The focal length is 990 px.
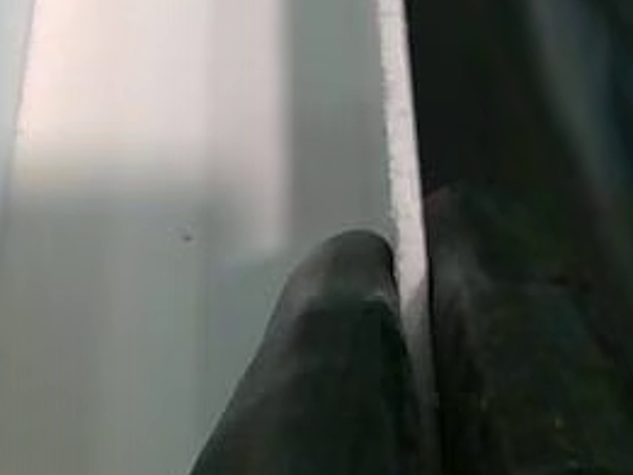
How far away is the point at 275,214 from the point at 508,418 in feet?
0.286

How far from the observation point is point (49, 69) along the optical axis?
0.168 m

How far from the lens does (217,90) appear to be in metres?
0.162

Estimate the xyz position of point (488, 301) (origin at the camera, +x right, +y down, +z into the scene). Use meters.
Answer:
(0.013, 0.005, 0.074)

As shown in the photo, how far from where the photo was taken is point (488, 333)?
71 millimetres

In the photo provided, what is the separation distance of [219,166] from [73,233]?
25mm

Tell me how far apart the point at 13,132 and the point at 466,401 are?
11.2 centimetres

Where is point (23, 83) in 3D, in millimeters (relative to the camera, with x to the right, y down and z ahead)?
(-50, -26, 166)

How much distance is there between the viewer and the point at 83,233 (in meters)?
0.151

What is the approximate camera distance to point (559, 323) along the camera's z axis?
7.2 centimetres

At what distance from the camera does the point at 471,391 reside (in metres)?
0.070

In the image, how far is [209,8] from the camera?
0.560 feet

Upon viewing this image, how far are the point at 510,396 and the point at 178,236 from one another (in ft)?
0.297

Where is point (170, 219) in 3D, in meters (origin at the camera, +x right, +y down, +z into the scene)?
(-0.022, -0.003, 0.152)

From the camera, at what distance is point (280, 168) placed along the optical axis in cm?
15.4

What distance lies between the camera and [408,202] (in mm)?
90
